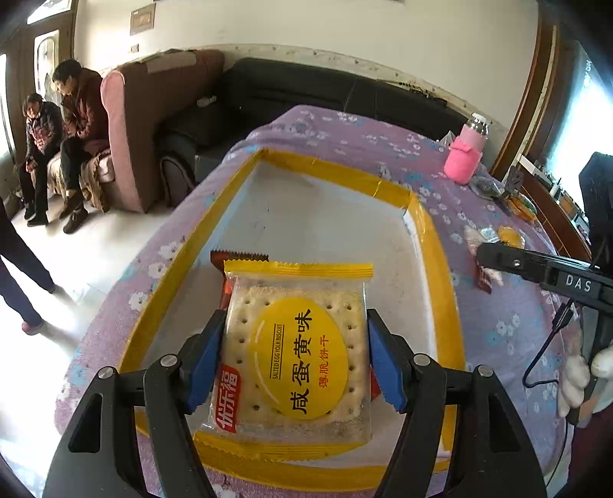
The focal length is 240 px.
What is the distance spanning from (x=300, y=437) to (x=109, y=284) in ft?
4.175

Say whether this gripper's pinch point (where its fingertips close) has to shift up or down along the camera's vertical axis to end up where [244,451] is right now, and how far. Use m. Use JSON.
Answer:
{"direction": "down", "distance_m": 0.045}

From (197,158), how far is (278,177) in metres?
0.957

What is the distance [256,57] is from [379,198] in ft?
5.559

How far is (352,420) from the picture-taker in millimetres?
76

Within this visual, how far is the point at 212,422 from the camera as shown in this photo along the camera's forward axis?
0.246 feet

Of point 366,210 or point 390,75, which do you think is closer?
point 366,210

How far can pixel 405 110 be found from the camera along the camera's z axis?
1.198 meters

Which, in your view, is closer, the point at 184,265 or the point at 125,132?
the point at 184,265

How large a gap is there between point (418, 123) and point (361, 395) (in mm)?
1642

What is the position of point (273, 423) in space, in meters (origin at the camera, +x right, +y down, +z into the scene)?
(-0.008, 0.067, 0.075)

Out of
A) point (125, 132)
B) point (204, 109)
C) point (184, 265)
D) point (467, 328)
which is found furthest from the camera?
point (204, 109)

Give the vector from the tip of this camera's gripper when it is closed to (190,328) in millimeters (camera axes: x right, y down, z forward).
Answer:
(-77, 22, 26)

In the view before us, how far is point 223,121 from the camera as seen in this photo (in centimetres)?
119.6

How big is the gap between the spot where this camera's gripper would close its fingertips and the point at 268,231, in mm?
127

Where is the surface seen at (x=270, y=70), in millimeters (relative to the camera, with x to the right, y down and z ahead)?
(-159, -1170, 1191)

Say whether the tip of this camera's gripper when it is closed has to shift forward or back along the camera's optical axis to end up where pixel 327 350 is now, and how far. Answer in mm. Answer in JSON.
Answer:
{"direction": "back", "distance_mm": 38}

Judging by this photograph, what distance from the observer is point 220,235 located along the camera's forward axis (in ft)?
0.725

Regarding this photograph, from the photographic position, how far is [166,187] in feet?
4.010

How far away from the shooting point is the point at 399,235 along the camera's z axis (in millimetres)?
279

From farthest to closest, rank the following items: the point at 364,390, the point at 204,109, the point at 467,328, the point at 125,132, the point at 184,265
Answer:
1. the point at 204,109
2. the point at 125,132
3. the point at 467,328
4. the point at 184,265
5. the point at 364,390

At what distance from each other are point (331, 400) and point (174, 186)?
4.601 ft

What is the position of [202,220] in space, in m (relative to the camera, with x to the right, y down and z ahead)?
(-0.075, -0.025, 0.181)

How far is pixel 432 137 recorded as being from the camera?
1.244 metres

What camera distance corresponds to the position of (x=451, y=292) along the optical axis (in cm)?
17.9

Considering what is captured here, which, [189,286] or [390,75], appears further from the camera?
[390,75]

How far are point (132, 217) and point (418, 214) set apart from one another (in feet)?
4.971
